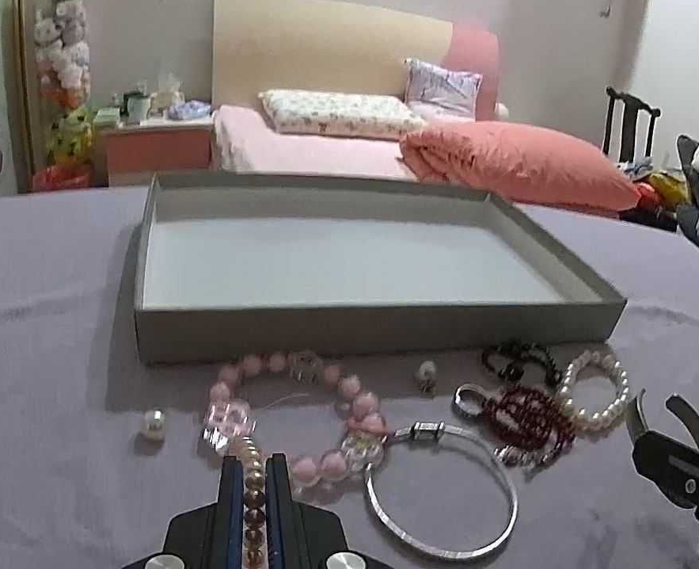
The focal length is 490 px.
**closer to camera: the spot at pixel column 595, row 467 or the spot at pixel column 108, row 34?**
The spot at pixel column 595, row 467

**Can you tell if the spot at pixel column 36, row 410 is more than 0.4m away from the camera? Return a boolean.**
False

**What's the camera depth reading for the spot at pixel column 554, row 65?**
2.55m

